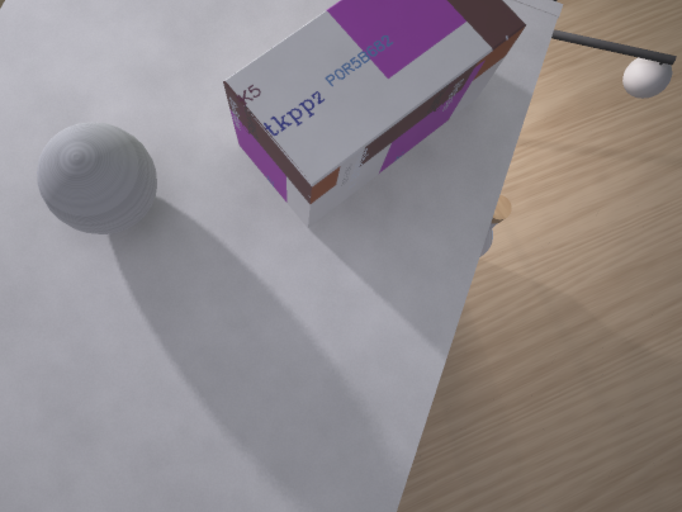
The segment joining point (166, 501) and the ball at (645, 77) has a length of 0.696 m.
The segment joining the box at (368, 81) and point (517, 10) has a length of 0.144 m.
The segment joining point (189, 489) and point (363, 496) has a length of 0.082 m.
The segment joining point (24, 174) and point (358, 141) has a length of 0.177 m.
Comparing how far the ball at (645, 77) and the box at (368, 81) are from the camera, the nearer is the box.
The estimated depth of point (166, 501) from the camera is 0.230 m.
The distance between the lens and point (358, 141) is 0.209 m.
